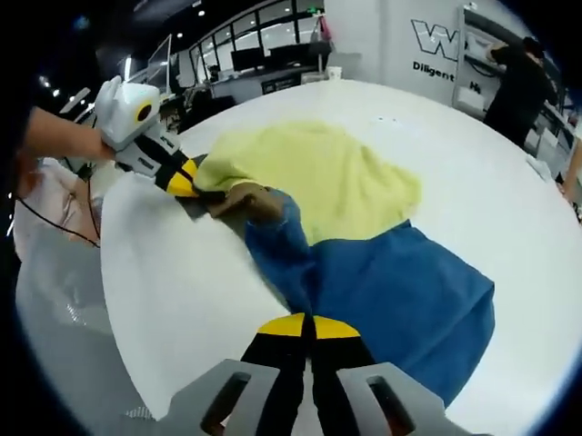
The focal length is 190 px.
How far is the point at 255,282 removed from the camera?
0.15 meters

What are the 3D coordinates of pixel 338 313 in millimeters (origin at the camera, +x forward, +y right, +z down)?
(118, 24, 58)

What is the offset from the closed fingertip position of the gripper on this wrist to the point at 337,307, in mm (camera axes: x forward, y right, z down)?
(-7, 13, -1)

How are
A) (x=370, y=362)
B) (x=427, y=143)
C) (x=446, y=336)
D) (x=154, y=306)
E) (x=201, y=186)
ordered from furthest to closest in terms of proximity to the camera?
(x=427, y=143), (x=201, y=186), (x=154, y=306), (x=446, y=336), (x=370, y=362)

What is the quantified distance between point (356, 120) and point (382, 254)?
330mm

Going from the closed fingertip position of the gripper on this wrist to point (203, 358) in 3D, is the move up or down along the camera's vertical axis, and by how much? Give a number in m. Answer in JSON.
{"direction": "down", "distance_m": 0.045}

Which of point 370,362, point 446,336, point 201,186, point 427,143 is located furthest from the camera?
point 427,143

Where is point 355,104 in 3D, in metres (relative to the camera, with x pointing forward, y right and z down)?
(0.435, 0.145, -0.336)

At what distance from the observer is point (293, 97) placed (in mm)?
524

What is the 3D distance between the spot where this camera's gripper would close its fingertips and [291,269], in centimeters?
3.4

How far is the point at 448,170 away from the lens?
22.9 cm

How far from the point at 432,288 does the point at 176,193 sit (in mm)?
283

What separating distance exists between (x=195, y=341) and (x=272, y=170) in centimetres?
18.3

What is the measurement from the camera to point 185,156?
0.704 feet

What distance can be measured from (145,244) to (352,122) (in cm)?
42.0

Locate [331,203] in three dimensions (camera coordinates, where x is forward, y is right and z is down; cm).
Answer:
(18.5, 2.9, -2.4)

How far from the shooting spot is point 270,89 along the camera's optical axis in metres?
1.71

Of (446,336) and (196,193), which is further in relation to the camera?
(196,193)

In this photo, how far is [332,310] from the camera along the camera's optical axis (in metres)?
0.12

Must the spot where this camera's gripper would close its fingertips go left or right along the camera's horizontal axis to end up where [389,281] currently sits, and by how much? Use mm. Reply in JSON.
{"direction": "right", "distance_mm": 53}

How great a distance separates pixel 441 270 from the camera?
124mm

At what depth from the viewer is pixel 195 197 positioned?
228 mm

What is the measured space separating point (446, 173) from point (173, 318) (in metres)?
0.38

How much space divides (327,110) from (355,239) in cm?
38.5

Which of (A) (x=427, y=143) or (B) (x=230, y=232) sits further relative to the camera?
(A) (x=427, y=143)

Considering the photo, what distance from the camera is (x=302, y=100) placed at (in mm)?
488
